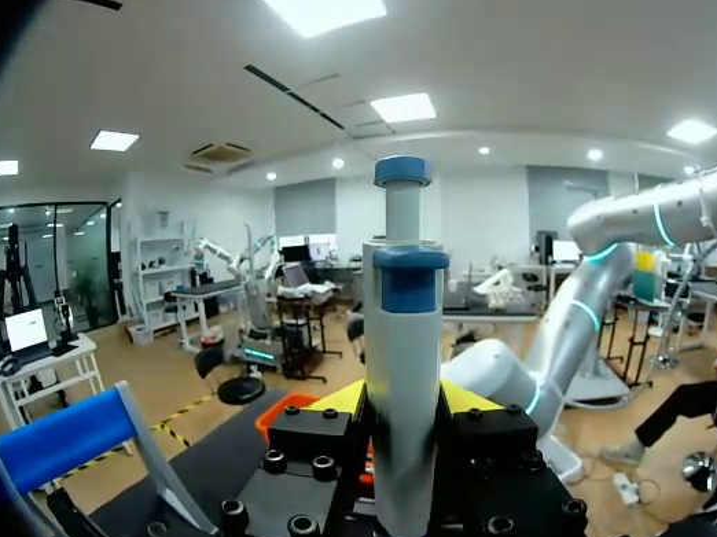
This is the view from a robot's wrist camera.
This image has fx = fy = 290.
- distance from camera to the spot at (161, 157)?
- about 3.31 meters
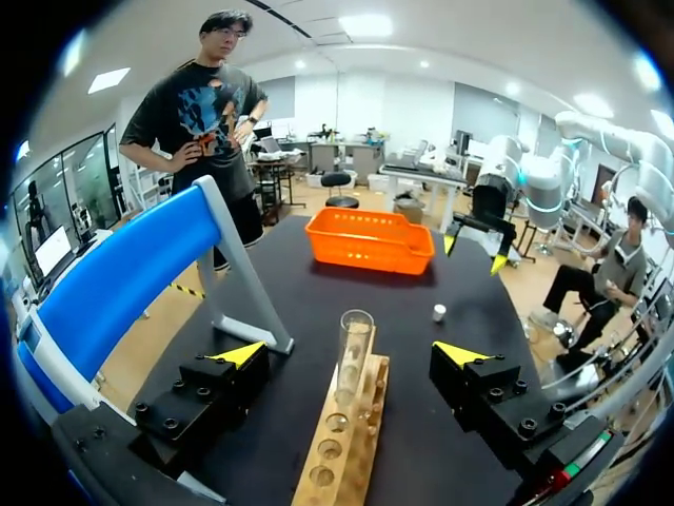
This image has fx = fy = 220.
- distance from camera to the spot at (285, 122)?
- about 4.67 meters
